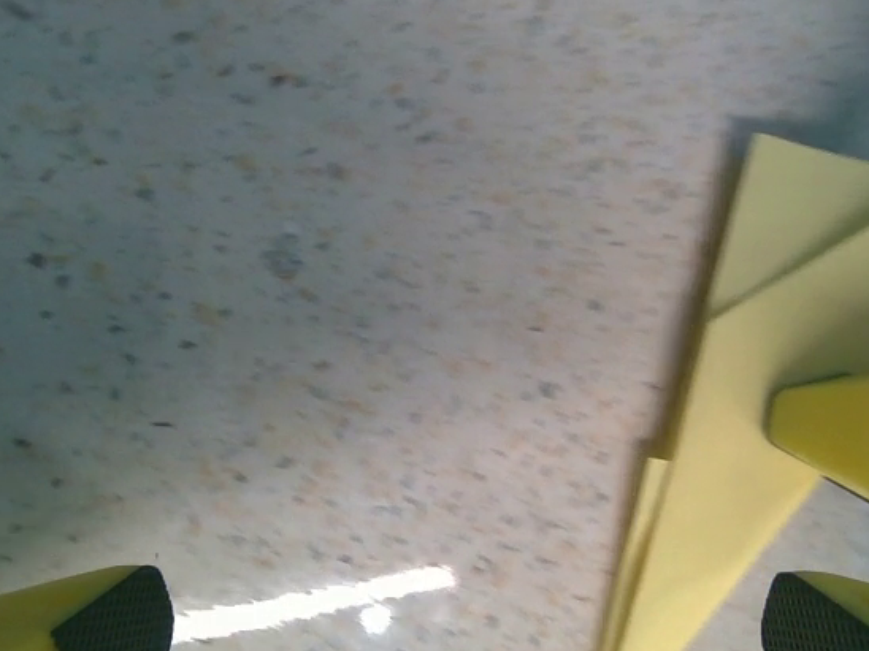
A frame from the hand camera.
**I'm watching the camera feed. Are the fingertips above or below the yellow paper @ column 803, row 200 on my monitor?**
below

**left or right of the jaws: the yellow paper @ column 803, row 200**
right

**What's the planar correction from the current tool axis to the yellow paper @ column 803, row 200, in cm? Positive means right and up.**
[10.2, 3.5]

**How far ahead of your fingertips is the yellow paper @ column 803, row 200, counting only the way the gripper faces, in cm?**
12.5

